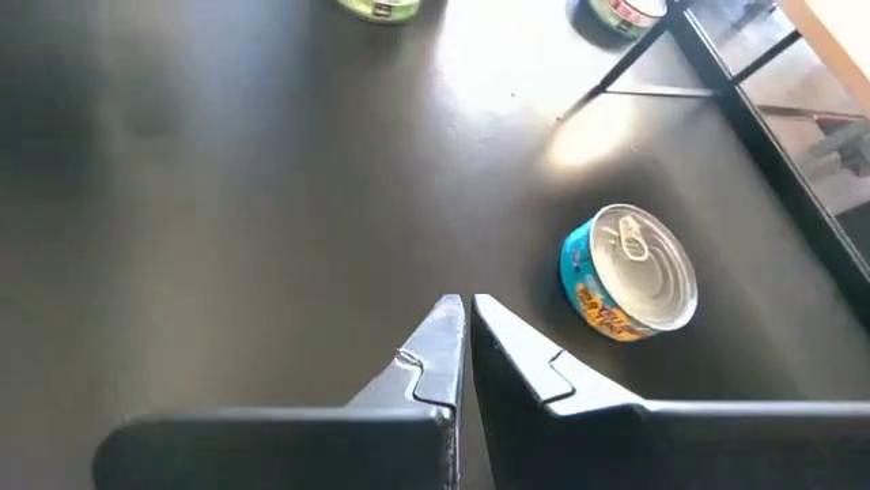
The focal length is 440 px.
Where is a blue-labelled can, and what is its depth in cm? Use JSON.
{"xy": [630, 283], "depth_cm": 26.9}
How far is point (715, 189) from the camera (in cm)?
41.9
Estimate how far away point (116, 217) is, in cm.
19.8
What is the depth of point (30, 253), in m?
0.18
